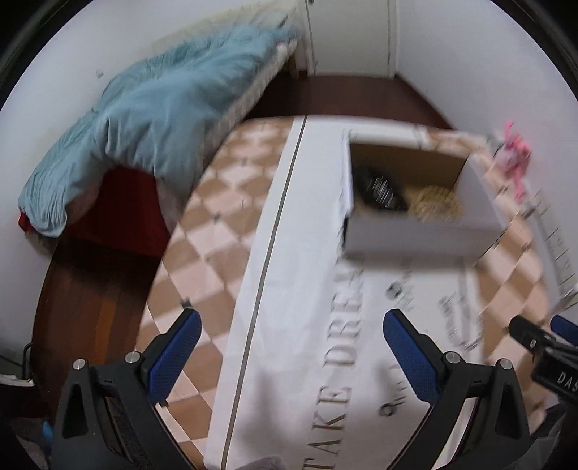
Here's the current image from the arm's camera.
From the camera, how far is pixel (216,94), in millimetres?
I'd estimate 403 mm.

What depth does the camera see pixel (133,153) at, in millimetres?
About 294 mm.

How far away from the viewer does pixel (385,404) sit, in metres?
Maybe 0.149 m.

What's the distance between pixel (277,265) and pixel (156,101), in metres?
Roughly 0.379 m.

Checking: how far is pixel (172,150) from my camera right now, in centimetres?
Approximately 31.0 cm.

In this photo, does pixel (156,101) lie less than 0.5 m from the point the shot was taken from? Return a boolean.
True

